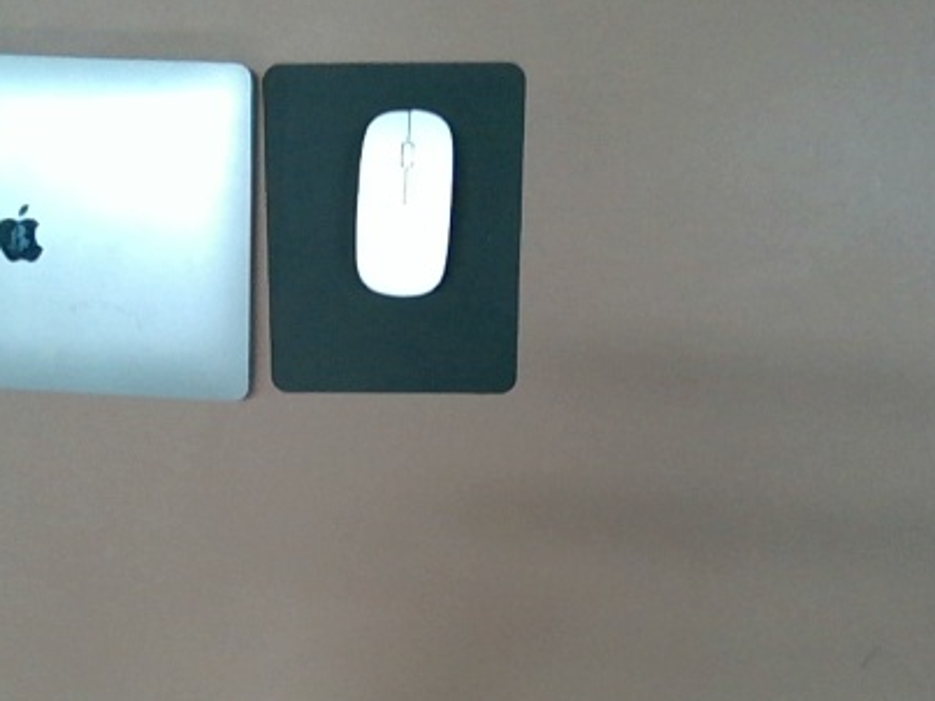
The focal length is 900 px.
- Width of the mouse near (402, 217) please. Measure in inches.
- about 2.3 inches
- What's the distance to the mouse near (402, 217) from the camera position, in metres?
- about 0.573 metres
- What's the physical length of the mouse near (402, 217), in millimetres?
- about 115 millimetres
